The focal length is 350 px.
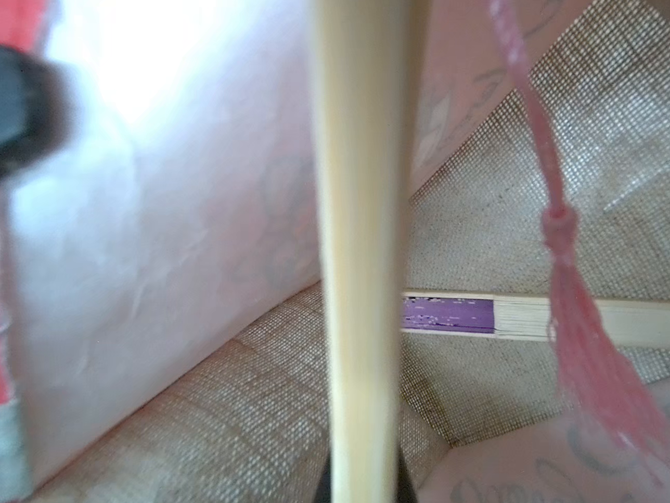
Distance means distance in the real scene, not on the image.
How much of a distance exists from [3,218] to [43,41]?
2.7 cm

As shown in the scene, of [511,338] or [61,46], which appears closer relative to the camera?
[61,46]

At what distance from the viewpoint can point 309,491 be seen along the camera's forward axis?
15.2 centimetres

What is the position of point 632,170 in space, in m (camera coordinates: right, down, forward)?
(0.124, -0.031, 0.140)

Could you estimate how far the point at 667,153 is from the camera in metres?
0.130

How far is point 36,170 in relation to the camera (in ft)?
0.197

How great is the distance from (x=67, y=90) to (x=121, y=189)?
0.015 m

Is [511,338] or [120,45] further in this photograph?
[511,338]

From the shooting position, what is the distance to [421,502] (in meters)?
0.201

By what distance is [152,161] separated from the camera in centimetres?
6.5

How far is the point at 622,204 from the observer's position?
0.146 meters

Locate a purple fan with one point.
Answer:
[448,317]

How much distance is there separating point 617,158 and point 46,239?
189 mm

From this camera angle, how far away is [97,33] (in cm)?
5.8

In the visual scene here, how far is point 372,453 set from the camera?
0.055m

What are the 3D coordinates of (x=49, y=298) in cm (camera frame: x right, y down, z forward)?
(-5.3, 0.8, 6.8)
